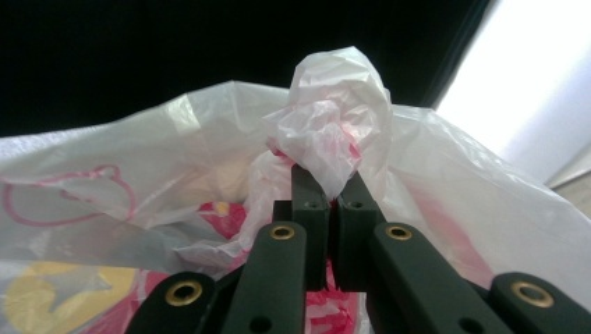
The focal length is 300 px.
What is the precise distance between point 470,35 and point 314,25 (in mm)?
752

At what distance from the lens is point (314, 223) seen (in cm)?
8.0

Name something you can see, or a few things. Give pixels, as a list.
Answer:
- film (328, 131)

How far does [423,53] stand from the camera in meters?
1.304

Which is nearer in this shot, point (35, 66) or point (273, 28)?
point (35, 66)

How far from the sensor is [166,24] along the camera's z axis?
1070 millimetres

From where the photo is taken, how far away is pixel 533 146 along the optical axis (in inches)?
57.20

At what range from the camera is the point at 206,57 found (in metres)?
1.217

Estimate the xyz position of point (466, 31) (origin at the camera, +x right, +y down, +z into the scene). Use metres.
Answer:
(0.731, -0.579, 1.283)

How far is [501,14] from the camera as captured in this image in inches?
53.89

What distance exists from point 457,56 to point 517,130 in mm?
475

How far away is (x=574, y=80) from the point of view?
1.228m

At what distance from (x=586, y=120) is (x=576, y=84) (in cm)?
16.3

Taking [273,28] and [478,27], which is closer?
[273,28]

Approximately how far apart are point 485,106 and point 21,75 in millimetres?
1957

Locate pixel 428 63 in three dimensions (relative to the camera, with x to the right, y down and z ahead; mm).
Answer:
(580, -449, 1308)

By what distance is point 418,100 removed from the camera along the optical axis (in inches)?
55.86

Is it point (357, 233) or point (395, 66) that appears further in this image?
point (395, 66)
